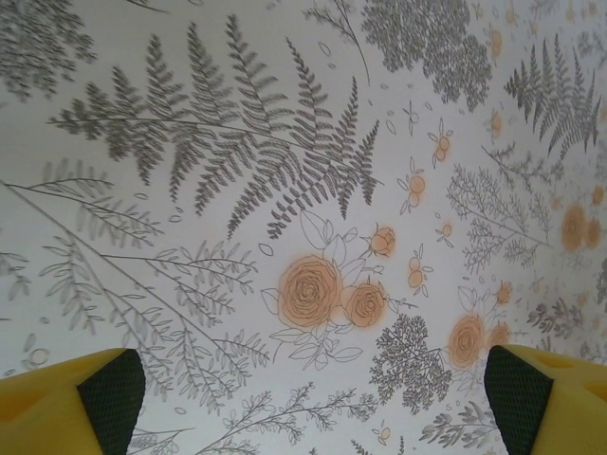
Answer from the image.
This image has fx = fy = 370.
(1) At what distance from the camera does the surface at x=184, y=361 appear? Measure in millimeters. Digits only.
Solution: 169
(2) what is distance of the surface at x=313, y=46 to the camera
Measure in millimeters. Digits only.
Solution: 191
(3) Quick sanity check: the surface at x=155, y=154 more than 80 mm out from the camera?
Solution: Yes
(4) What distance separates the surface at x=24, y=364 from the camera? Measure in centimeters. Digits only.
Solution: 13.8
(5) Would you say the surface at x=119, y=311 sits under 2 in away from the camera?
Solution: No
